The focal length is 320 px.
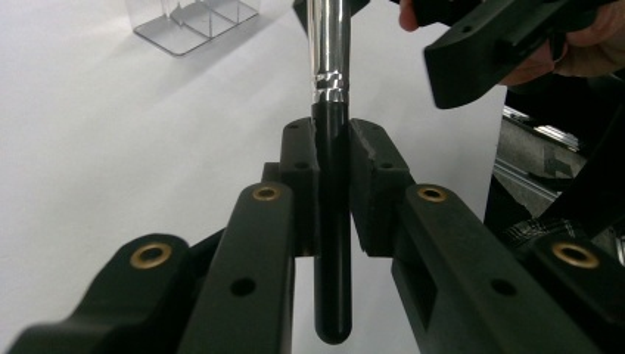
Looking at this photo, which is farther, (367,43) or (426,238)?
(367,43)

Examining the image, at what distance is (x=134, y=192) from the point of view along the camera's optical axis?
20.4 cm

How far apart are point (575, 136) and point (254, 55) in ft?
5.603

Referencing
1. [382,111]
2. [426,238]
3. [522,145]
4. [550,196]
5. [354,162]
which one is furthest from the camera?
[522,145]

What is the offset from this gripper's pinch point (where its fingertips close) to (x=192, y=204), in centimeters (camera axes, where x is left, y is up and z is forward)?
(8.3, -2.2, 10.0)

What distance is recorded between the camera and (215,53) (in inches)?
11.93

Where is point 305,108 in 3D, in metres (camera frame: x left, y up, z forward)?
(0.006, 0.061, 0.286)

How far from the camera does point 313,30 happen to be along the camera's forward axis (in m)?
0.095

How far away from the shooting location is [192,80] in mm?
275

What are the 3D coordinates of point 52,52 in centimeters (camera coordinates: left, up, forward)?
(21.3, 10.2, 25.9)

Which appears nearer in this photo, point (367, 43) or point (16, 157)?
point (16, 157)

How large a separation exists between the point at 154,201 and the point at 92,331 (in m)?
0.177

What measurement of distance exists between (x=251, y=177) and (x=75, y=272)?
11.4cm

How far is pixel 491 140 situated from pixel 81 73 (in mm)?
374

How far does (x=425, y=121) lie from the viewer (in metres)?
0.315

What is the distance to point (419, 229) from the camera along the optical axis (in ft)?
0.229

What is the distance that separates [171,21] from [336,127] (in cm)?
29.5

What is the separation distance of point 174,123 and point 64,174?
78 mm

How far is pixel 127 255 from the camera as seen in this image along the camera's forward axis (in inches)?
2.40

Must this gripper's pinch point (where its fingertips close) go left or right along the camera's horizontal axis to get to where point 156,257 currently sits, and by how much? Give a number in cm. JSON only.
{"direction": "left", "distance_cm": 3.6}

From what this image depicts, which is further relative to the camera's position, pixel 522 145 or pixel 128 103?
pixel 522 145

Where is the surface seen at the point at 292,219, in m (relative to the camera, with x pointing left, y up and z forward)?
(0.004, -0.009, 0.072)

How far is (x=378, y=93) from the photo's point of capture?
32.4cm

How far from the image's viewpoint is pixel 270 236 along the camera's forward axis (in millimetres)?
65

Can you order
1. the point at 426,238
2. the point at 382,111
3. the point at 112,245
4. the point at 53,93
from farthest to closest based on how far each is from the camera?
the point at 382,111, the point at 53,93, the point at 112,245, the point at 426,238

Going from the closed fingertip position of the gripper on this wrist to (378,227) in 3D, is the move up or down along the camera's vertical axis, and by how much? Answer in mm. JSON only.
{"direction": "down", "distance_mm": 18}

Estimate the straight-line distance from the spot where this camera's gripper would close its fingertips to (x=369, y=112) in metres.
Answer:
0.209
